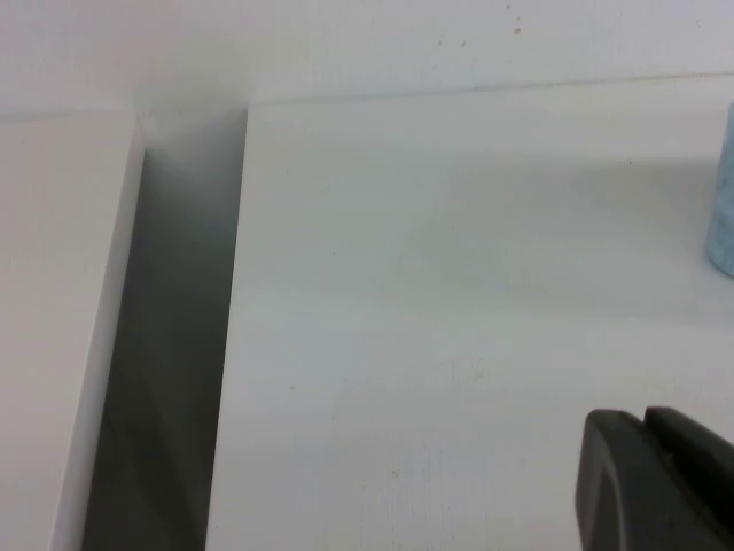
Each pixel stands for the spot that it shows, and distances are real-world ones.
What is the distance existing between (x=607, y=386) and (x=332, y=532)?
150mm

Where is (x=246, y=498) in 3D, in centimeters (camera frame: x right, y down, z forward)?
(-5.0, 9.2, 29.9)

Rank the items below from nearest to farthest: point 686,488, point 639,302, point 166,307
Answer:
point 686,488 < point 639,302 < point 166,307

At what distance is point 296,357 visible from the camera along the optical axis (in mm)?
363

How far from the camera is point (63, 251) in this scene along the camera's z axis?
46.2cm

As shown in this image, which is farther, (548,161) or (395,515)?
(548,161)

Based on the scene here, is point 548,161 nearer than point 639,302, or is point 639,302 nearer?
point 639,302

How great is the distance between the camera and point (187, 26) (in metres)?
0.55

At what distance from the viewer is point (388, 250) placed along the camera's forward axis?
43.1 centimetres

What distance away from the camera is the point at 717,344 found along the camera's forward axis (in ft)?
1.16

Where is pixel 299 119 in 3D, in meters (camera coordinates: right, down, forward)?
(-0.052, -0.137, 0.575)

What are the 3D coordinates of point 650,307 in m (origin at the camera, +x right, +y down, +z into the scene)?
(0.156, 0.012, 0.379)

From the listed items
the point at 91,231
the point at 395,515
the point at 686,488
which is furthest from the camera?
the point at 91,231

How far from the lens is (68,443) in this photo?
33.7cm

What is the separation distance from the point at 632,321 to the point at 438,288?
0.10 metres

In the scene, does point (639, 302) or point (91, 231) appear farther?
point (91, 231)

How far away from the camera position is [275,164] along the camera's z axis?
52.2 cm

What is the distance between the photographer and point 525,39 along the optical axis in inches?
22.58

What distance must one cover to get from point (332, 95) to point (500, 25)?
14.9 cm

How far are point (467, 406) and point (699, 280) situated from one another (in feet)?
0.54

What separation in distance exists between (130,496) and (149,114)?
20.78 inches

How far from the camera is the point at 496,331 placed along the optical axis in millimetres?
370

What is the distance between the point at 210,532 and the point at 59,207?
12.24 inches
